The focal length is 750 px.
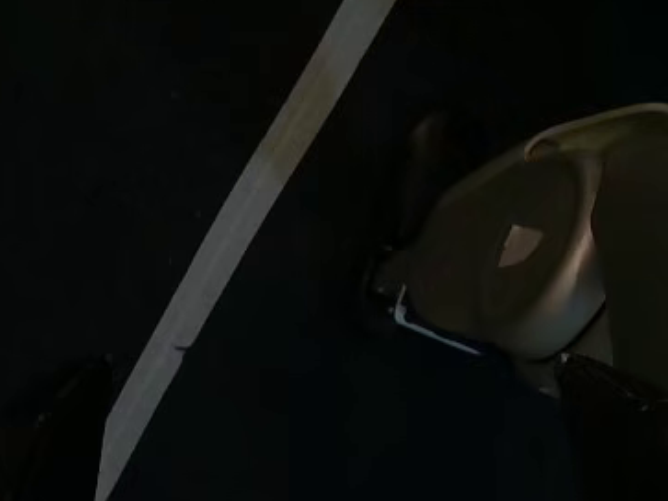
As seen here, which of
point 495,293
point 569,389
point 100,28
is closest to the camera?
point 569,389

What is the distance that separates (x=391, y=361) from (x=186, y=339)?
0.18 meters

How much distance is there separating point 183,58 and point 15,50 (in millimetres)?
130

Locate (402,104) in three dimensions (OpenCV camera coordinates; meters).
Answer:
(0.054, -0.118, 0.625)

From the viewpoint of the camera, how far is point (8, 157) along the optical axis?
59.8cm

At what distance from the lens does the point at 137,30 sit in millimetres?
590

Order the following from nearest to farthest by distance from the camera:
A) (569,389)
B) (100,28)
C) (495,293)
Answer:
(569,389) → (495,293) → (100,28)

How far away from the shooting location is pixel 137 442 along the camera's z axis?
2.192 ft

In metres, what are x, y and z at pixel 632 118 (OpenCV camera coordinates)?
(0.094, -0.041, 0.245)

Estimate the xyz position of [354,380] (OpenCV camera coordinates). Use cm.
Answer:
(1.7, 11.6, 66.6)

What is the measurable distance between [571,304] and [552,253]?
0.02 m

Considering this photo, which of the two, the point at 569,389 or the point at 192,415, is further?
the point at 192,415

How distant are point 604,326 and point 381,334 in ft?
1.41

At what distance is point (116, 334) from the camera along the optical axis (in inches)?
24.95

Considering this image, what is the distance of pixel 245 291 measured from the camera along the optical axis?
2.131 feet

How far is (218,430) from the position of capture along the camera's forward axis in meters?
0.67

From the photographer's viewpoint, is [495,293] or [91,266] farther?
[91,266]

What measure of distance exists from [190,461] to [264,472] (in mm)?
69

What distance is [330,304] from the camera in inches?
25.76

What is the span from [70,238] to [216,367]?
0.17 m

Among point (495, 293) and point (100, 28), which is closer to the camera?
point (495, 293)

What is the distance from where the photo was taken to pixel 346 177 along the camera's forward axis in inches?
24.98

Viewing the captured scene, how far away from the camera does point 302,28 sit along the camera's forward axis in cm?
60.3
